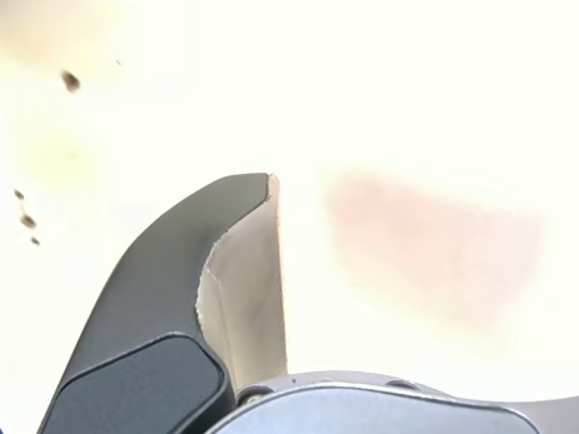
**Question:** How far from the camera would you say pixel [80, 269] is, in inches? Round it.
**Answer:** I'd say 13 inches.

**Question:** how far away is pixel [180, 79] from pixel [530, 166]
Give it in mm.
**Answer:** 166 millimetres

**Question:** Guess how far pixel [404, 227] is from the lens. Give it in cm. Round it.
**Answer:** 25 centimetres from the camera.

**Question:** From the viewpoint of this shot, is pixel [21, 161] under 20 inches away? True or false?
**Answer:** true

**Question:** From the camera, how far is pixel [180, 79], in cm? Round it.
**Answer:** 24 centimetres from the camera.

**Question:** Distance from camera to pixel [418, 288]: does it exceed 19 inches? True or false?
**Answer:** false

